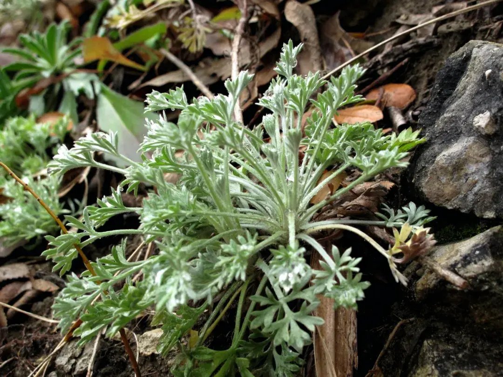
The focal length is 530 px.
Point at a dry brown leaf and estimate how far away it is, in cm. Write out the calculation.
Position in the image: (215, 66)
Edge pixels: (139, 88), (278, 42)
Apparent span = √((278 − 139)² + (88 − 42)²) = 146 px
Real span ≈ 9.0 cm
Depth = focal length × real span ÷ apparent span = 530 × 9.0 ÷ 146 = 32.7 cm
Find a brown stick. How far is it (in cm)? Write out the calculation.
Position in the image: (188, 73)
Edge pixels: (161, 48), (213, 97)
Apparent span = √((213 − 161)² + (97 − 48)²) = 71 px
Real span ≈ 4.3 cm
Depth = focal length × real span ÷ apparent span = 530 × 4.3 ÷ 71 = 32.1 cm
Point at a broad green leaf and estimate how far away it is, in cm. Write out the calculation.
Position in the image: (122, 120)
Edge pixels: (102, 84), (140, 161)
Apparent span = √((140 − 102)² + (161 − 84)²) = 86 px
Real span ≈ 5.3 cm
Depth = focal length × real span ÷ apparent span = 530 × 5.3 ÷ 86 = 32.7 cm
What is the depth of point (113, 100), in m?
0.340
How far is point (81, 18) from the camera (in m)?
0.448
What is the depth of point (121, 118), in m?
0.326
